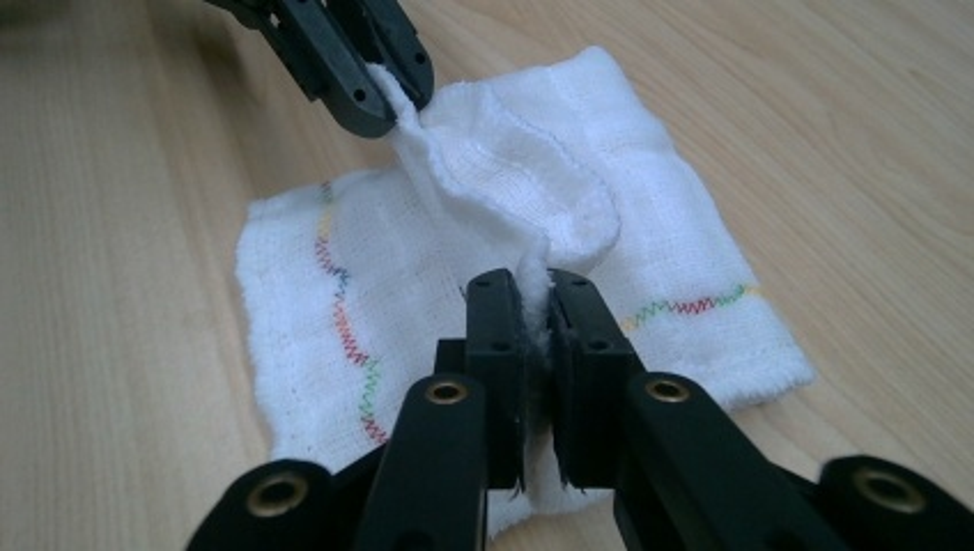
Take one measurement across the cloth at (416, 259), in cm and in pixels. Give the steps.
Physical size ≈ 15.5 cm
Opposite edges: (241, 287), (716, 213)
Size in the image = sqrt((716 - 241)^2 + (287 - 213)^2) = 481 px
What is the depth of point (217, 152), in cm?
20.1
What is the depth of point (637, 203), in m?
0.139
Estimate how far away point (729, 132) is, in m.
0.220
